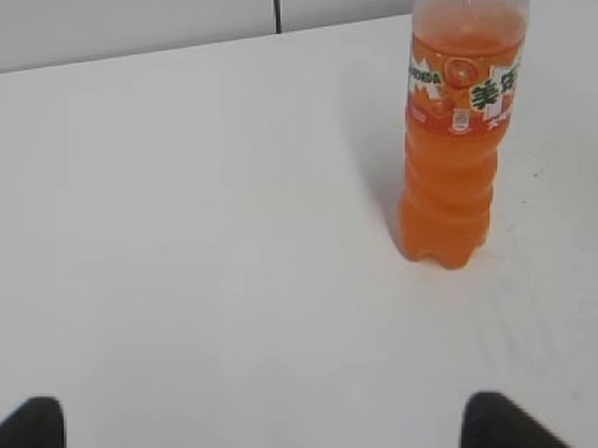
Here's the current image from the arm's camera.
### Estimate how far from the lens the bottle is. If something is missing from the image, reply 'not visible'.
Around 42.8 cm.

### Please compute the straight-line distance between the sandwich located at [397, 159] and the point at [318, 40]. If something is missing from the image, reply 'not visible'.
not visible

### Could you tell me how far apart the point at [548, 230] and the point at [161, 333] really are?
Around 28.3 cm.

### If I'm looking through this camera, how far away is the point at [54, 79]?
Around 71.9 cm.

